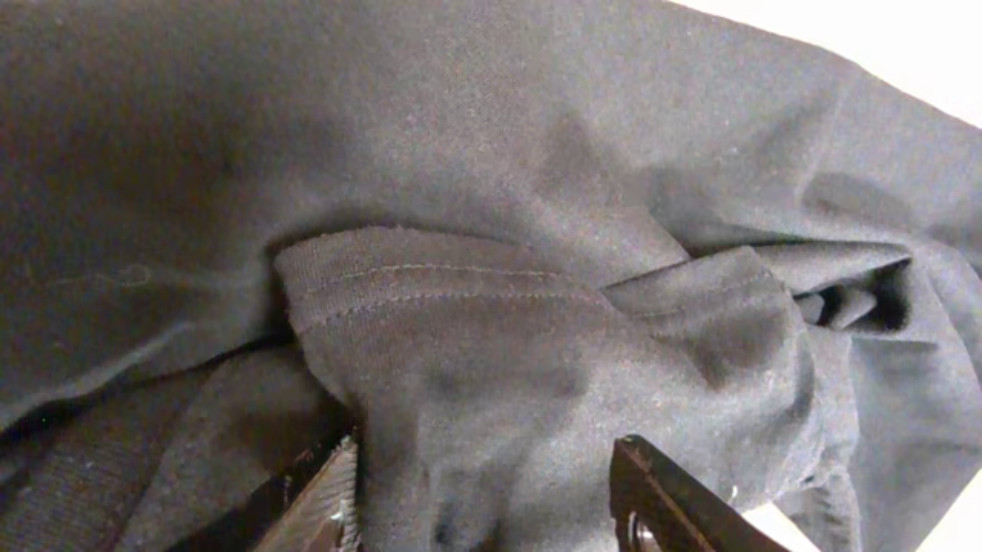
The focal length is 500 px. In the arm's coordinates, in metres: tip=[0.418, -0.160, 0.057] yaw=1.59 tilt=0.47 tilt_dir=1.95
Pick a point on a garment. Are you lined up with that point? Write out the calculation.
Garment: pixel (683, 201)
Spot straight below the gripper: (470, 429)
Offset right in the image ≈ 0.098 m
Offset up in the image ≈ 0.036 m
Image right, in the arm's axes = (cos(yaw), sin(yaw)) = (cos(1.59), sin(1.59)) = (-0.019, 1.000)
Image up, in the arm's axes = (-sin(yaw), cos(yaw)) = (-1.000, -0.019)
Move = offset right × image right + offset up × image up = 0.098 × (-0.019, 1.000) + 0.036 × (-1.000, -0.019) = (-0.038, 0.097) m
New position = tip + move = (0.418, -0.160) + (-0.038, 0.097) = (0.380, -0.063) m
Distance to move = √((-0.038)² + 0.097²) = 0.104 m
Lined up (within 0.02 m)? 0.104 ≥ 0.02, so no
